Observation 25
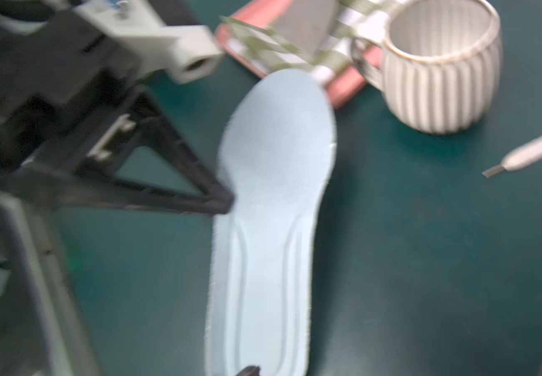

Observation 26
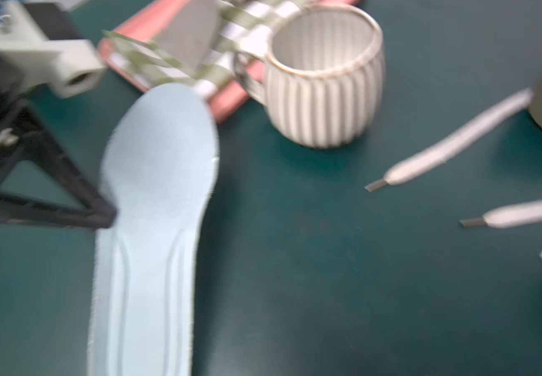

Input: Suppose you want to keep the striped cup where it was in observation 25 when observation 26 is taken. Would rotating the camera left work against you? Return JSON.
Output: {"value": "no"}
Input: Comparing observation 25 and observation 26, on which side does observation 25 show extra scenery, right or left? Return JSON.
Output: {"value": "left"}
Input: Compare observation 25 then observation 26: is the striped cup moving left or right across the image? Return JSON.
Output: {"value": "left"}
